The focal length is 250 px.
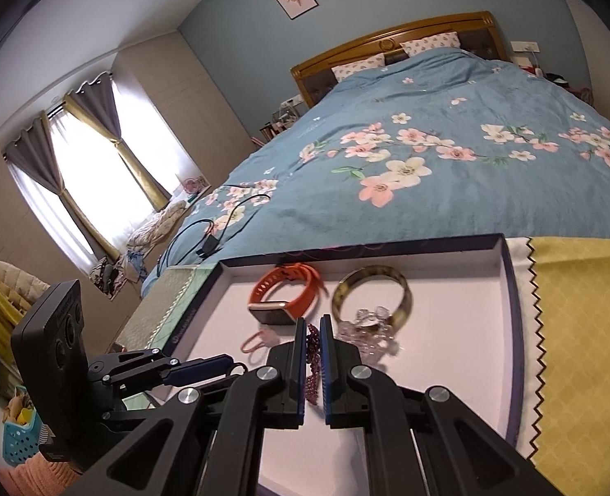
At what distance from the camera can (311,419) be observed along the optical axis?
0.139 m

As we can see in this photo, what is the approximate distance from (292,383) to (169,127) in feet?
8.642

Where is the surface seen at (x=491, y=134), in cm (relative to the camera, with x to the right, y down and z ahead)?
(46.6, -29.8, 46.0)

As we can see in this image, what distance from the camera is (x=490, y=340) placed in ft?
0.385

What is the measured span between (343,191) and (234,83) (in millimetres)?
2662

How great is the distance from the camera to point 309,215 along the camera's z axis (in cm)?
46.8

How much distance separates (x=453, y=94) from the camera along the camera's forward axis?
2.510 feet

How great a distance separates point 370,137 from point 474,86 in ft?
2.343

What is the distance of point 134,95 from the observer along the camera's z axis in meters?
1.781

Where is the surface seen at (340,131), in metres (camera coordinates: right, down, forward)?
(0.109, -0.371, 0.734)

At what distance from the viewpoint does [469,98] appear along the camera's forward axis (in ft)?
2.183

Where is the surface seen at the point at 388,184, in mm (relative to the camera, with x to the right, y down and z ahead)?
(145, -113, 415)

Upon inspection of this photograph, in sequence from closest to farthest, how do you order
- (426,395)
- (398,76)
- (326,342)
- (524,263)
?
1. (426,395)
2. (326,342)
3. (524,263)
4. (398,76)

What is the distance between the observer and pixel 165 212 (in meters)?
2.092

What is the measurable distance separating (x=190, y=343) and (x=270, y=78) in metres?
2.608

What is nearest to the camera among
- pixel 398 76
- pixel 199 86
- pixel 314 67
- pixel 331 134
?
pixel 331 134

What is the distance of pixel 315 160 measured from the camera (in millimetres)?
612

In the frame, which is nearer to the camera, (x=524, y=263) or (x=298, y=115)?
(x=524, y=263)

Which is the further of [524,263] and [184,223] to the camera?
[184,223]

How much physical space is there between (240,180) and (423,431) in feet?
3.843

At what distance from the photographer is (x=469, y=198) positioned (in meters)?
0.309

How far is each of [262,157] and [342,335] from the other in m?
1.175

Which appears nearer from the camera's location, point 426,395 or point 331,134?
point 426,395
